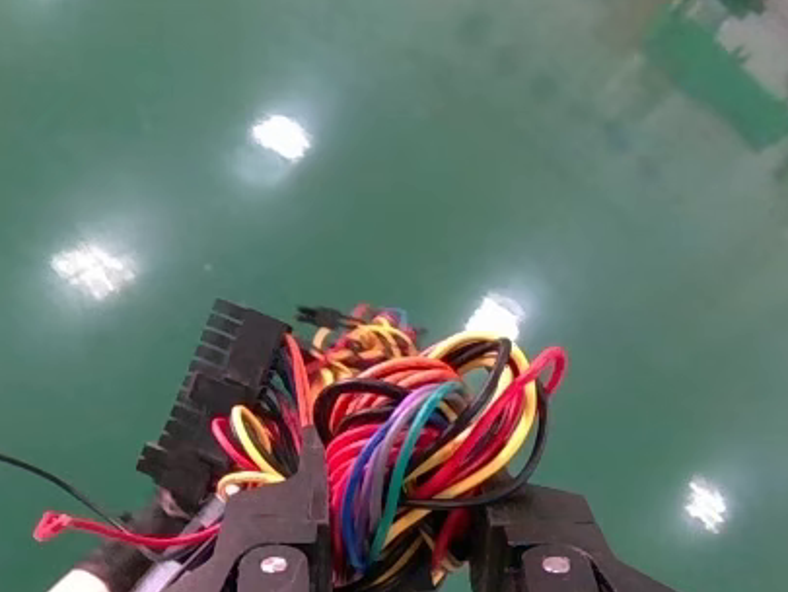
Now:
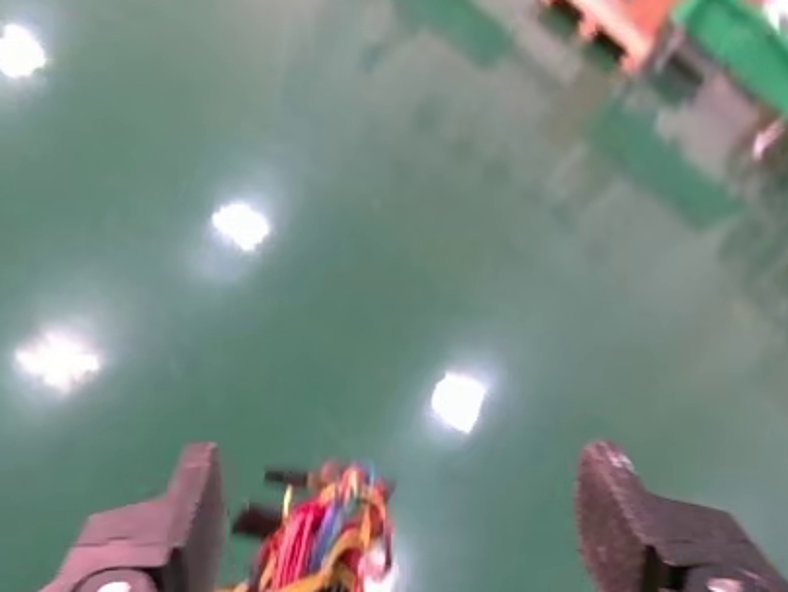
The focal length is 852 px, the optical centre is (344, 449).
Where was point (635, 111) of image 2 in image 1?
[697, 21]
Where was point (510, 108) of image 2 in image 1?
[564, 14]
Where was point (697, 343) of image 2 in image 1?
[745, 268]
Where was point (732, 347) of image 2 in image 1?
[781, 274]
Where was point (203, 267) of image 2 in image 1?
[240, 172]
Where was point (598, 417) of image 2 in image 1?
[636, 339]
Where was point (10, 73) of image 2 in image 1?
out of view
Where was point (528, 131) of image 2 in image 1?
[581, 39]
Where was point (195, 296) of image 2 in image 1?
[232, 200]
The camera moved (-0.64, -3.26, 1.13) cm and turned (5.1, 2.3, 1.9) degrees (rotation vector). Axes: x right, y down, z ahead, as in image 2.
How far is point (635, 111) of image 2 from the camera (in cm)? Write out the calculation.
Same point in image 1: (697, 21)
Lens distortion: small
With the camera's turn undone = (697, 21) rotated by (-5.1, -2.3, -1.9) degrees = (632, 108)
Shift in x = 632 - 635 = -3 px, too small to triangulate
Depth: about 518.3 cm
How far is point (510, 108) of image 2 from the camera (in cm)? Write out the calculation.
Same point in image 1: (564, 14)
Lens distortion: small
With the camera's turn undone = (564, 14) rotated by (-5.1, -2.3, -1.9) degrees = (507, 103)
Shift in y = 103 - 108 = -5 px, too small to triangulate
Depth: about 402.9 cm
